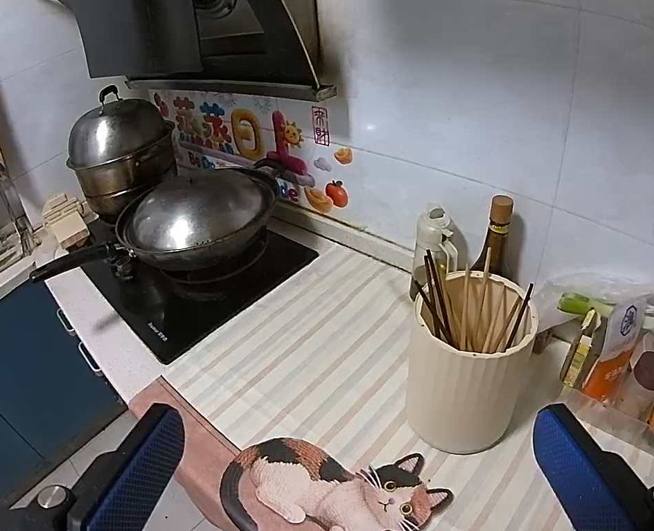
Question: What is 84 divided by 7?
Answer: 84 divided by 7 is 12.

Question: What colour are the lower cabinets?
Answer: The lower cabinets are dark blue.

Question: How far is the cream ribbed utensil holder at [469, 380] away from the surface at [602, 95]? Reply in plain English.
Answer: Straight-line distance, the cream ribbed utensil holder at [469, 380] to the surface at [602, 95]: 40.1 cm.

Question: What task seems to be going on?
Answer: Possibly sorting chopsticks into a holder

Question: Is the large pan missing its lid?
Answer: No, it's covered

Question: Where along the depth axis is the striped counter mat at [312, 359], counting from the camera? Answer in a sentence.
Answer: The camera is separated from the striped counter mat at [312, 359] by 68.2 cm.

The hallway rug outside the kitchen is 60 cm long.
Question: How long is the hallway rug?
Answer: 60 cm

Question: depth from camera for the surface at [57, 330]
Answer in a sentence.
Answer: The surface at [57, 330] lies at roughly 114.5 cm from the camera.

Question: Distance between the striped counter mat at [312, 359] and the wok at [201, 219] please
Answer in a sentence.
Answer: The direct distance between the striped counter mat at [312, 359] and the wok at [201, 219] works out to 32.6 cm.

